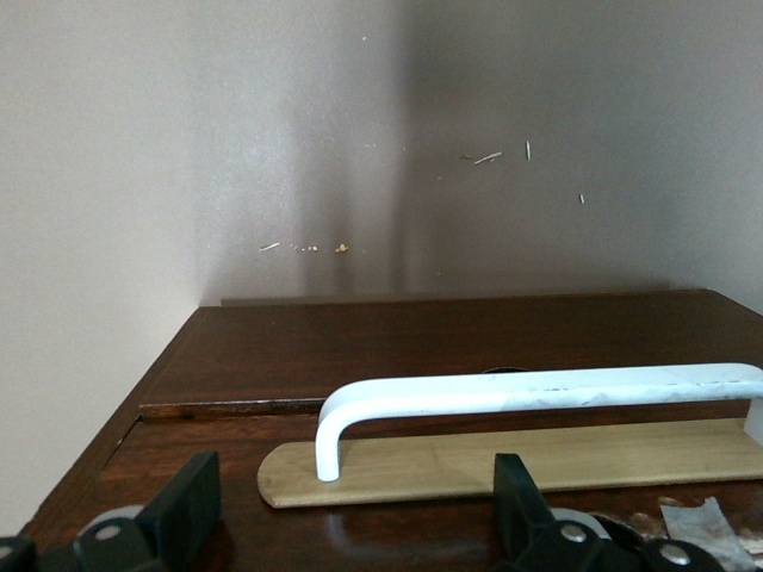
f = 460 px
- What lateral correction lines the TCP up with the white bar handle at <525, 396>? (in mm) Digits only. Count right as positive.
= 55
